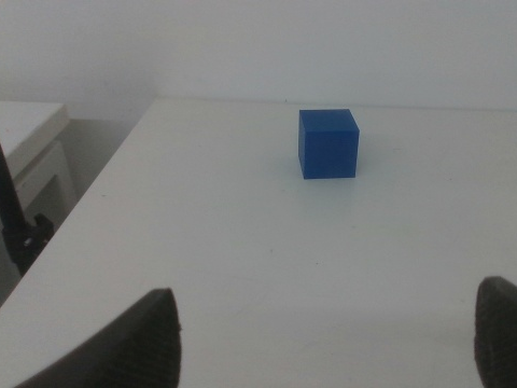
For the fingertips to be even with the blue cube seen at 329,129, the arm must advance 33.3 cm.
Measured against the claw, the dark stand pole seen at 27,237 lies left.
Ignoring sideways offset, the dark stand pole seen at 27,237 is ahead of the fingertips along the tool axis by 32.1 cm.
